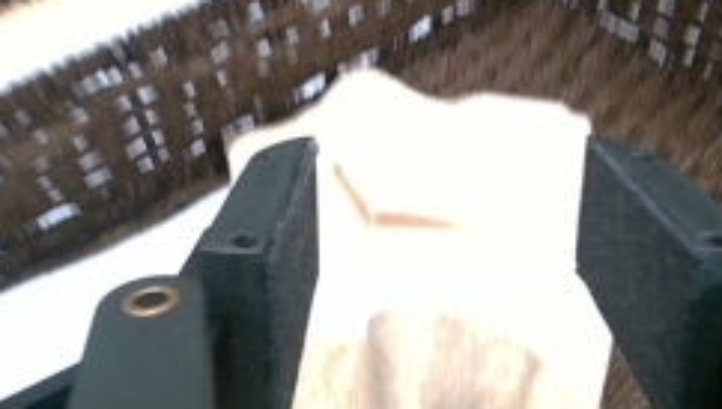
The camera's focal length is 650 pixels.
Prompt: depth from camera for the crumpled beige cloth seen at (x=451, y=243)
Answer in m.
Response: 0.190

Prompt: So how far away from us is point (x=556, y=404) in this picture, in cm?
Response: 17.3

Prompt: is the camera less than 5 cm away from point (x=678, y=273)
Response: no

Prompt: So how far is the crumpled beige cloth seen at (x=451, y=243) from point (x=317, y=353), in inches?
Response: 2.0

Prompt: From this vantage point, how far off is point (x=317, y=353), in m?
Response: 0.166

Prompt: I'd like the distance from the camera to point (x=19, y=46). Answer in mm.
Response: 161

